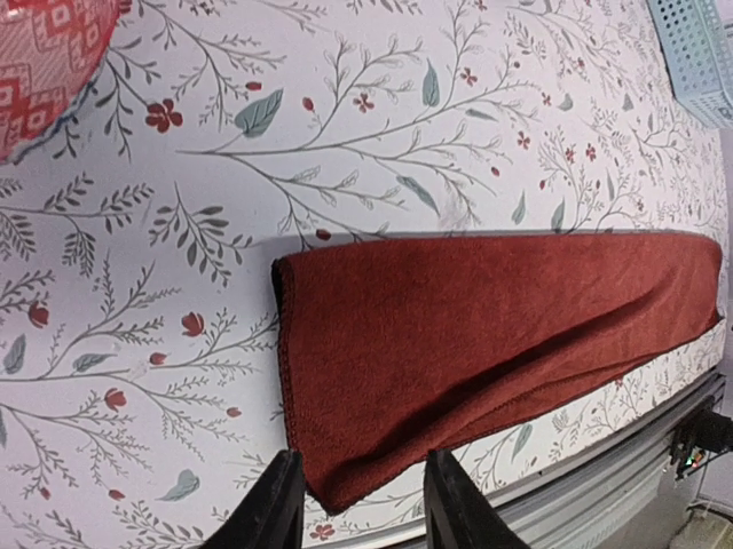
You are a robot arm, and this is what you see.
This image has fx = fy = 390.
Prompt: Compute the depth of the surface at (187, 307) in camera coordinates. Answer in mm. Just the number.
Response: 174

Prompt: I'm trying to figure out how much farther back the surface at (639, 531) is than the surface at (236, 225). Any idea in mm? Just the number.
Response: 221

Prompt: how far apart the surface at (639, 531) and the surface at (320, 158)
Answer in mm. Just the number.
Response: 680

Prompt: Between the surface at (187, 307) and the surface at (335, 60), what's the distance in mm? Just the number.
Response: 156

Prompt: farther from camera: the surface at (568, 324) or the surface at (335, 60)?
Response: surface at (568, 324)

